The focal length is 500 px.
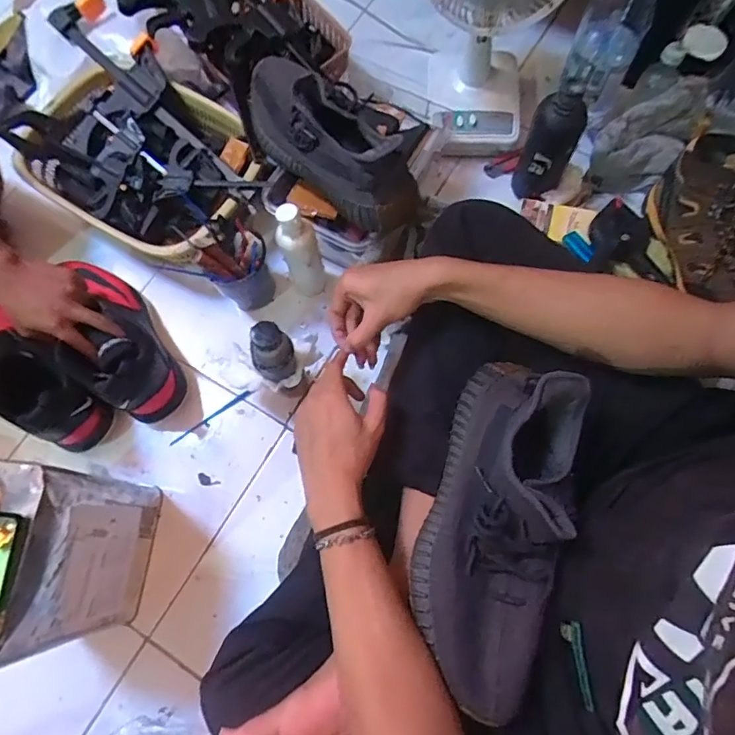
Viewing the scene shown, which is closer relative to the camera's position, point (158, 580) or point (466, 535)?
point (466, 535)

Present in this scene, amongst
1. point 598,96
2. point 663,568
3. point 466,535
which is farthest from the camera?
point 598,96

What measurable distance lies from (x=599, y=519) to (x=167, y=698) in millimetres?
517

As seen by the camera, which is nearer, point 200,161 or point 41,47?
point 200,161

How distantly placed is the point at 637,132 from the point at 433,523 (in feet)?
2.086

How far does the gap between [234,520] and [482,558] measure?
1.111 feet

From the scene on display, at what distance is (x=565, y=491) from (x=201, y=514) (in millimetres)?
448

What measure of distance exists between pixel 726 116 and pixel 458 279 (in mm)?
620

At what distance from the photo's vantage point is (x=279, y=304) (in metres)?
0.724

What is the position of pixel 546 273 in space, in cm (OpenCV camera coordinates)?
(17.1, -9.0, 48.3)

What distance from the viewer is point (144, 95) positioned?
71.6 cm

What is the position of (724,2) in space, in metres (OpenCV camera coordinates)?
(0.559, -0.572, 0.791)

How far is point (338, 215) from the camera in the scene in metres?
0.665

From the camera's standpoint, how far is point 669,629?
0.348 metres

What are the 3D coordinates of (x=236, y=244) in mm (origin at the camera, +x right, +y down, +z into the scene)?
(-162, -153, 625)

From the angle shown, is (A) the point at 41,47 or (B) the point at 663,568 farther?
(A) the point at 41,47

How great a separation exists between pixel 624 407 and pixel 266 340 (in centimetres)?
36.5

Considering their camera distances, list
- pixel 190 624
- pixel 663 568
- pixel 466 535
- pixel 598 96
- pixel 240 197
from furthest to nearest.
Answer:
pixel 598 96 → pixel 240 197 → pixel 190 624 → pixel 466 535 → pixel 663 568

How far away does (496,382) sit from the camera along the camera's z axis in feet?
1.556

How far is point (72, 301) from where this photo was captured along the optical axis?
2.013 ft

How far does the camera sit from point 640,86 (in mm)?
788

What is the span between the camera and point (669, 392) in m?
0.503

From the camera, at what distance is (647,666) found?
351 millimetres
